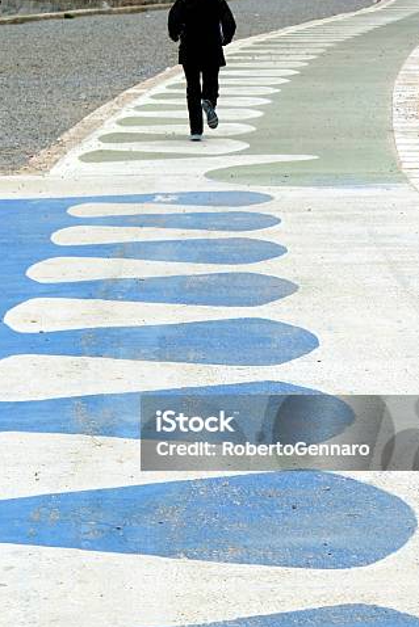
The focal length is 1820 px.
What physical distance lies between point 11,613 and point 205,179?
29.1 feet

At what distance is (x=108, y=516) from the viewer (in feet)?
19.3

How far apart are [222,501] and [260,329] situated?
257 centimetres

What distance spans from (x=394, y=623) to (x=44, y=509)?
4.61ft

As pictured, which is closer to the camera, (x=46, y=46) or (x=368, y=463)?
(x=368, y=463)

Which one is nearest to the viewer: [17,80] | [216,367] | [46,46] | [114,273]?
[216,367]

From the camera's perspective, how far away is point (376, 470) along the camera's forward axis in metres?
6.36

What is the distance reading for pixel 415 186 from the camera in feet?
43.1

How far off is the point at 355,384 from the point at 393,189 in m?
5.64

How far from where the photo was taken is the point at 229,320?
8735 mm

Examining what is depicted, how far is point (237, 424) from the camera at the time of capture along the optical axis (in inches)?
272

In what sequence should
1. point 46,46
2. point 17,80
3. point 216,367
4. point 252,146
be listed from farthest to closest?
1. point 46,46
2. point 17,80
3. point 252,146
4. point 216,367

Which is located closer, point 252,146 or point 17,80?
point 252,146

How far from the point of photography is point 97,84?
23.8 meters

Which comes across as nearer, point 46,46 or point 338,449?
point 338,449

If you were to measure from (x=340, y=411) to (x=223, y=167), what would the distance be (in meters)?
7.52

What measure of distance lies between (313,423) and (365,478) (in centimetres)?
65

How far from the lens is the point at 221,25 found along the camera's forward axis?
15.8 metres

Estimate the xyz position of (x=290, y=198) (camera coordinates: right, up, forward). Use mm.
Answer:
(563, 794, 12559)

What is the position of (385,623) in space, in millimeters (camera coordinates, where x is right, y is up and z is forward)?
(487, -860, 5044)

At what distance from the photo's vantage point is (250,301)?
920cm

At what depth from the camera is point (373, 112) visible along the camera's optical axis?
18.4m

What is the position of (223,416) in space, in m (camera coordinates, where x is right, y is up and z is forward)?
(0.06, -0.40, 7.01)
